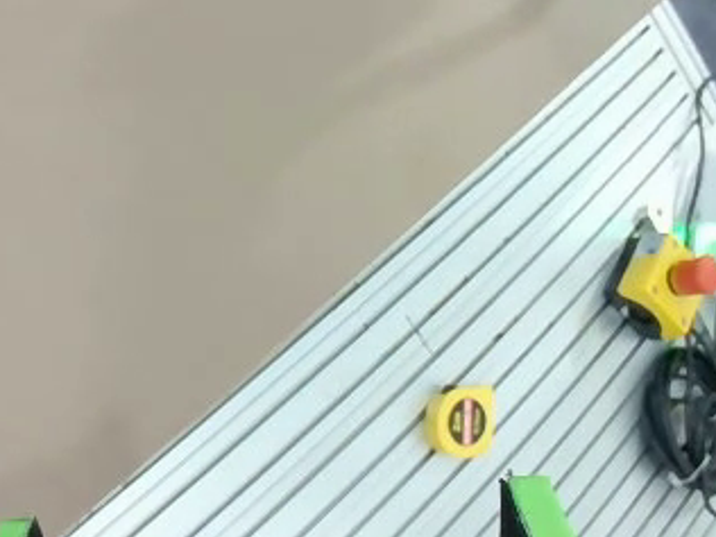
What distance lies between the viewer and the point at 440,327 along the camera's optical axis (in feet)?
2.27

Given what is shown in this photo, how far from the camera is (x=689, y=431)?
2.615 ft

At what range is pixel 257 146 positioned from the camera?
0.47m

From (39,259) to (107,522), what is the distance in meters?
0.23

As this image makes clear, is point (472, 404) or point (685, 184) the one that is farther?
point (685, 184)

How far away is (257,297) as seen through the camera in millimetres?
462

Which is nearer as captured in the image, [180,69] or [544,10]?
[180,69]

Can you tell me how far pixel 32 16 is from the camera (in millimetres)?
412

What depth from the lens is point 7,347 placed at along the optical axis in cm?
39.1

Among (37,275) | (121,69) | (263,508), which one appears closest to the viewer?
(37,275)

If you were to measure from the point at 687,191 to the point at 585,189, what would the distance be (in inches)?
6.38

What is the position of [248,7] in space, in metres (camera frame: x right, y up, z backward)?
(-0.064, 0.158, -0.479)

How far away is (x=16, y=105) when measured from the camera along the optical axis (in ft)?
1.32

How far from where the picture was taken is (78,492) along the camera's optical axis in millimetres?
400

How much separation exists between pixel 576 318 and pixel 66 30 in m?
0.54

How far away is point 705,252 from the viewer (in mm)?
833

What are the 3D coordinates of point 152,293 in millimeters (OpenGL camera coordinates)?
(-110, -13, -432)

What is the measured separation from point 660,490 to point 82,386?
2.110 ft

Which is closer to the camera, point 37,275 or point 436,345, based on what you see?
point 37,275

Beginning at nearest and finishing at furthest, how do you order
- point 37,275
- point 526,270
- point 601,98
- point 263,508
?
point 37,275 → point 263,508 → point 526,270 → point 601,98

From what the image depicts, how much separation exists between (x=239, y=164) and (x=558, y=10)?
30.4cm

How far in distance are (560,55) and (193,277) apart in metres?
0.34

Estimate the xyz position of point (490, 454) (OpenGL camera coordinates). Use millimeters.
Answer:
(119, -162, -708)
